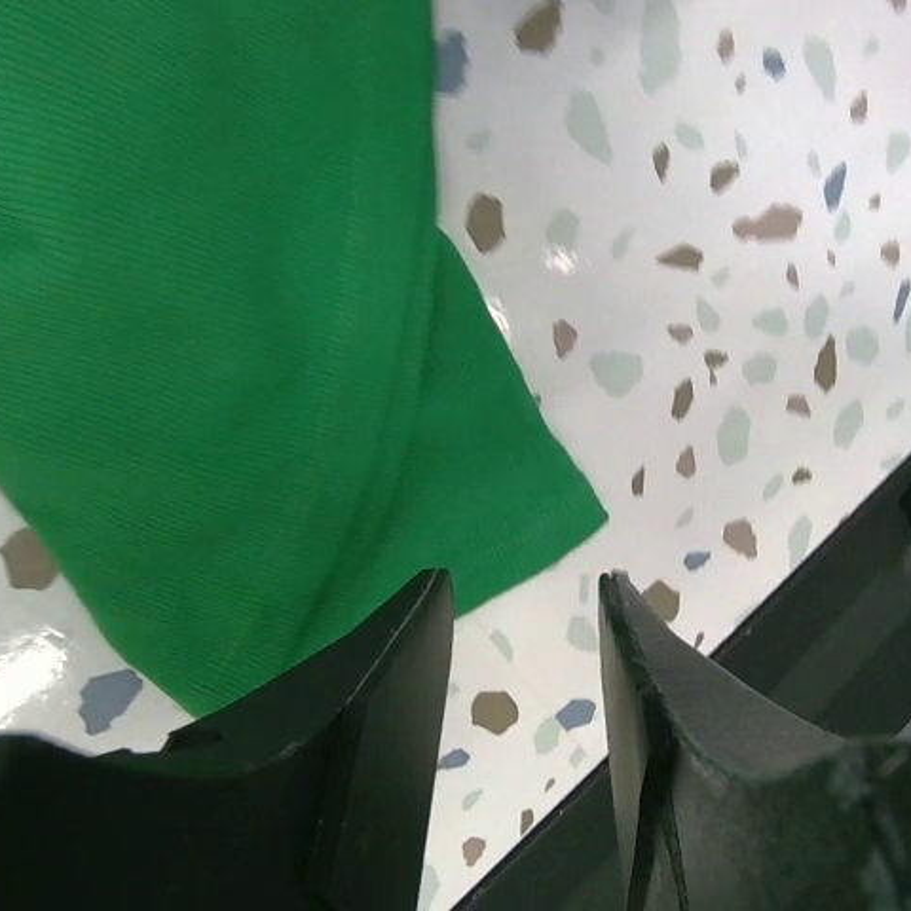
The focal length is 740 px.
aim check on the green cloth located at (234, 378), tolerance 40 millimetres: nope
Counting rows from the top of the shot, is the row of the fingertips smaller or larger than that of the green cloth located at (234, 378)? larger
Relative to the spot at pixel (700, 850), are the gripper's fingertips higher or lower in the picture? higher
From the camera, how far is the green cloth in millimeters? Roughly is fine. 165 millimetres
